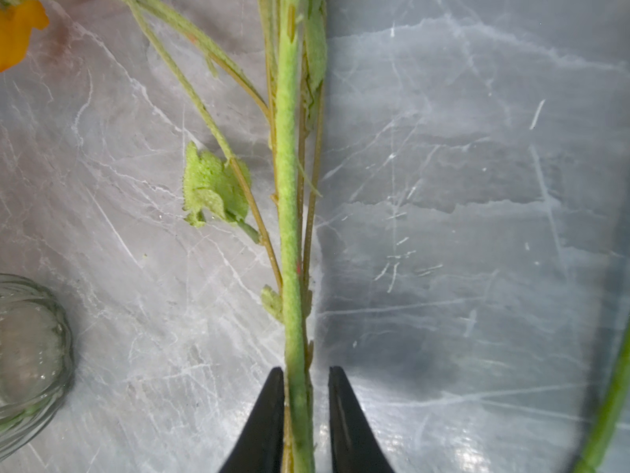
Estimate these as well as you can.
- which is nearer, pixel (24, 320) or pixel (569, 209)
= pixel (569, 209)
- What's the depth of pixel (116, 121) in this frame? I need it in metres. No need to be exact. Number only.
= 0.17
- is pixel (558, 137) further away than 0.06 metres from cam
(Y/N)
= Y.
